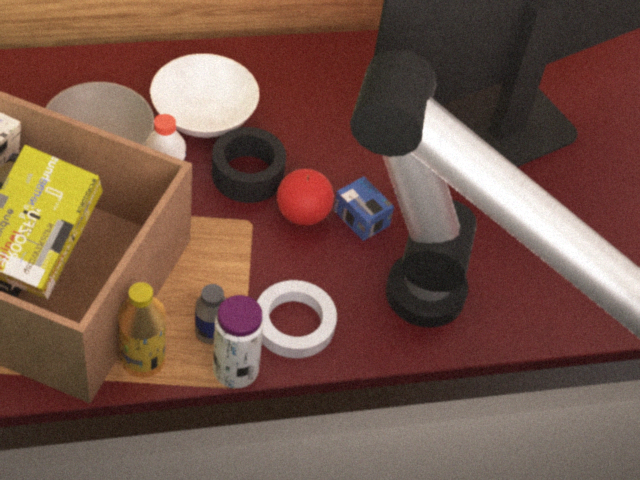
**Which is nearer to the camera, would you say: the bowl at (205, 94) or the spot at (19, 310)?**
spot at (19, 310)

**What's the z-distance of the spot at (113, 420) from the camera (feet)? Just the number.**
8.1

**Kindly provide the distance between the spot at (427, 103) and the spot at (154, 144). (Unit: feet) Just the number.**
1.4

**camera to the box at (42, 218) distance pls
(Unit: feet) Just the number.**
5.1

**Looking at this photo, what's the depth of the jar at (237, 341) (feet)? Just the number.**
5.0

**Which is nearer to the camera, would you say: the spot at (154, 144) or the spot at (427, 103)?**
spot at (427, 103)

